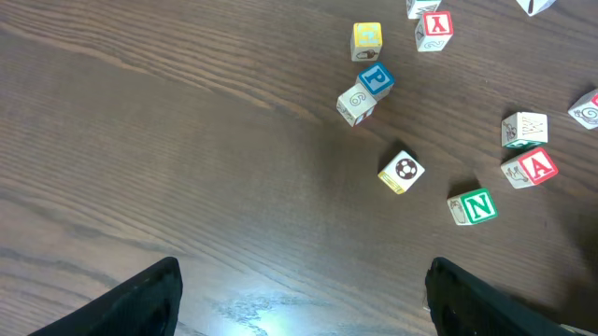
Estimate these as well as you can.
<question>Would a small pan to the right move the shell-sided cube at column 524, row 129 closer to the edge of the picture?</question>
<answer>no</answer>
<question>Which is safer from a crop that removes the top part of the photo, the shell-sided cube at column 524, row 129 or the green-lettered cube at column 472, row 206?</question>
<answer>the green-lettered cube</answer>
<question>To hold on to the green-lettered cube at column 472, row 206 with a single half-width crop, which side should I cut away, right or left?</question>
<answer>left</answer>
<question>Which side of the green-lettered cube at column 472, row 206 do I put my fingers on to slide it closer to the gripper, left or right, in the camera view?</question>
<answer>right</answer>
